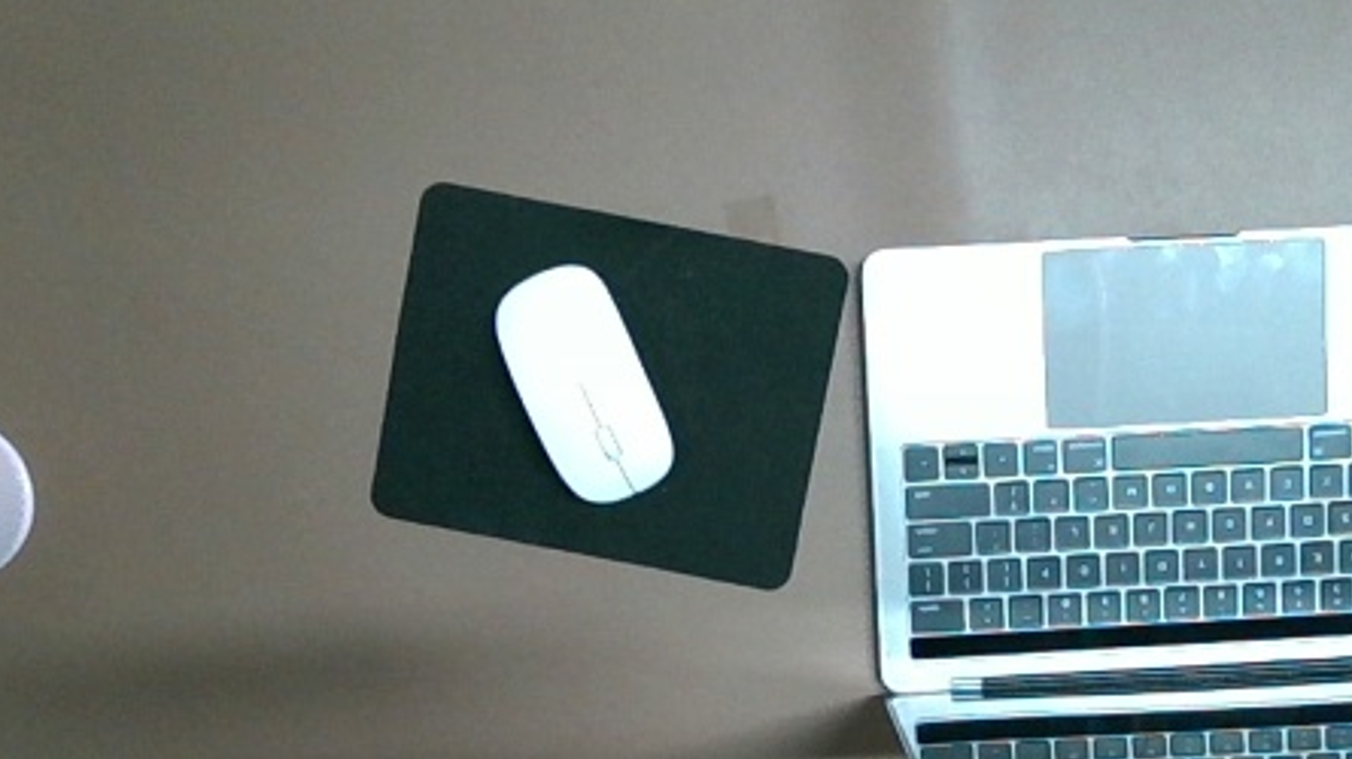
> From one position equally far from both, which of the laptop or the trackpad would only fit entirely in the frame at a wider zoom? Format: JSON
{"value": "the laptop"}
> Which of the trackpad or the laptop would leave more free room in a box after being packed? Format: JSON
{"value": "the trackpad"}
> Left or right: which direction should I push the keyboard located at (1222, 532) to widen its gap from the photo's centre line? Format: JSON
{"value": "right"}
